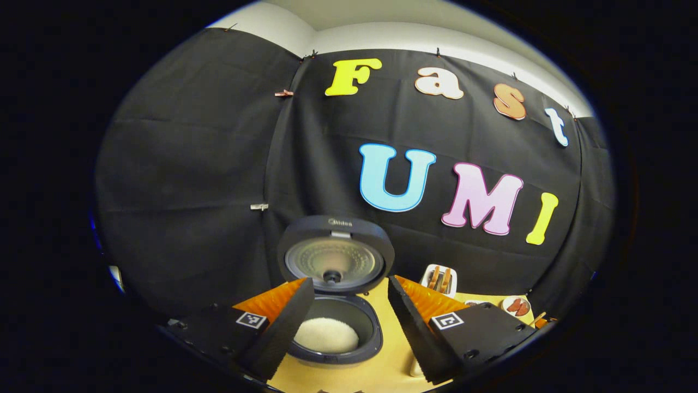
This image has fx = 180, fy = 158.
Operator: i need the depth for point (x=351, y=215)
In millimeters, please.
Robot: 778
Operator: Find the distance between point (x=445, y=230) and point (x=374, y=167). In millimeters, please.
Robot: 422
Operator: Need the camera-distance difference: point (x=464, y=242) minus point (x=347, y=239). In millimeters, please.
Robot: 330
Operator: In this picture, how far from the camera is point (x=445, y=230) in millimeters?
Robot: 637
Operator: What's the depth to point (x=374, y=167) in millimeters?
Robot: 718
